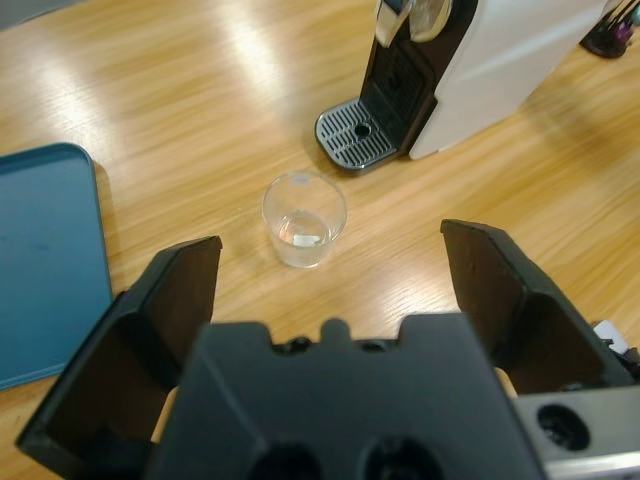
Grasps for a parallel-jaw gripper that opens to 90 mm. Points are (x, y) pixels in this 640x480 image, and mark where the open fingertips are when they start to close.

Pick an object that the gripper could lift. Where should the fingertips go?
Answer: [[255, 211], [352, 220]]

